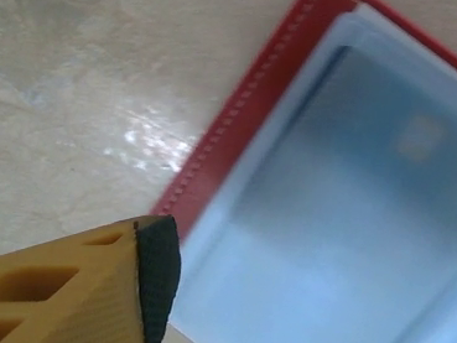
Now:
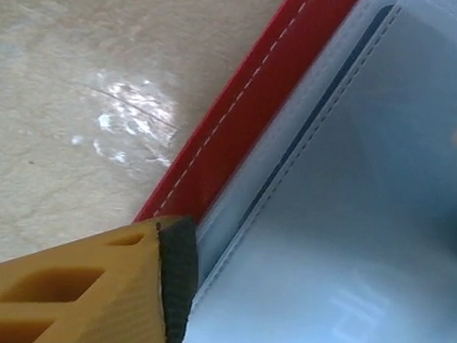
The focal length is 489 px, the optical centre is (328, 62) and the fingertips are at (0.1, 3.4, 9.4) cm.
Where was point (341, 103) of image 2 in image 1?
[307, 121]
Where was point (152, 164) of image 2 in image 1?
[166, 170]
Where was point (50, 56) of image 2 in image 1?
[91, 86]
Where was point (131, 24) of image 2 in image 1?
[153, 61]
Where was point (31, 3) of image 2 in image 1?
[79, 46]
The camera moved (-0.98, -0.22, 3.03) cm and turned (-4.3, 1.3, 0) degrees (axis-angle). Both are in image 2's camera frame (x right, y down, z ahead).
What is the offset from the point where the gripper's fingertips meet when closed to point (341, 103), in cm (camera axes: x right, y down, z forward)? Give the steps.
Same point in image 1: (307, 121)
Lens distortion: small
Corrected for the turn = (307, 121) rotated by (4.3, -1.3, 0) degrees = (296, 84)
Shift in x = 296 - 341 = -45 px
Pixels from centre = 296 - 328 = -32 px
Depth = (focal length × move right - pixels from centre × move ahead) / shift = (489 × (-0.98) - (-32) × 3.03) / (-45) = (-479.22 - (-96.96)) / (-45) = -382.26 / (-45) = 8.5 cm
Right of the camera = (x - centre x) × depth / focal length = (341 - 328) × 8.5 / 489 = 0.2 cm
Down from the camera = (y - centre y) × depth / focal length = (103 - 62) × 8.5 / 489 = 0.7 cm
Offset = (right, down, depth) - fingertips = (0.2, 0.7, 8.5) - (0.1, 3.4, 9.4) = (0.1, -2.7, -0.9) cm
Between the fingers? no
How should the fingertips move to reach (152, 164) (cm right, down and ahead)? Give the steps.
Same point in image 1: (166, 170)
Lens distortion: small
Corrected for the turn = (166, 170) rotated by (4.3, -1.3, 0) degrees = (156, 133)
Shift in y = 133 - 164 = -31 px
Pixels from centre = 133 - 62 = 71 px
Depth = (focal length × move down - pixels from centre × move ahead) / shift = (489 × (-0.22) - 71 × 3.03) / (-31) = (-107.58 - 215.13) / (-31) = -322.71 / (-31) = 10.4 cm
Right of the camera = (x - centre x) × depth / focal length = (152 - 328) × 10.4 / 489 = -3.7 cm
Down from the camera = (y - centre y) × depth / focal length = (164 - 62) × 10.4 / 489 = 2.2 cm
Offset = (right, down, depth) - fingertips = (-3.7, 2.2, 10.4) - (0.1, 3.4, 9.4) = (-3.8, -1.2, 1.0) cm
Between the fingers? maybe
